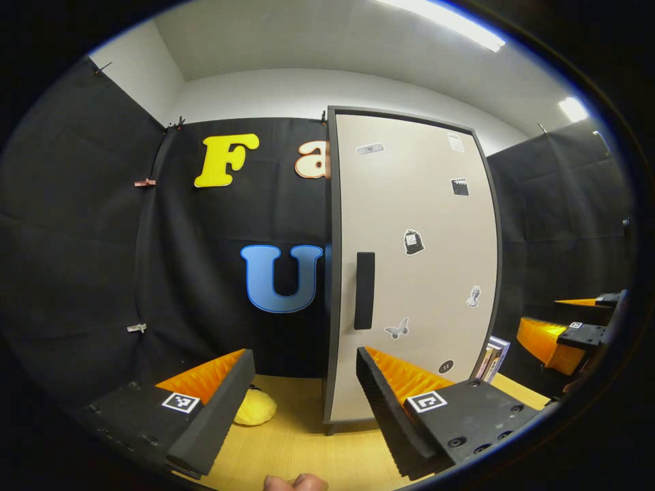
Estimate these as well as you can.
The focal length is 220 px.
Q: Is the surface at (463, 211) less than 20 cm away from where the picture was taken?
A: no
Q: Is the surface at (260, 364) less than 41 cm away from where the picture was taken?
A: no
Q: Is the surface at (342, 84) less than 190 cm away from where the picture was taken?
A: yes
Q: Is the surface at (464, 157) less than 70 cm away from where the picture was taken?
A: yes
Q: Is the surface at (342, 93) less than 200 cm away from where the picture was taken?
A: yes
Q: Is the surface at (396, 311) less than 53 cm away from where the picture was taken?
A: yes
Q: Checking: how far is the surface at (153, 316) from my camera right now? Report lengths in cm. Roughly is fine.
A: 67 cm
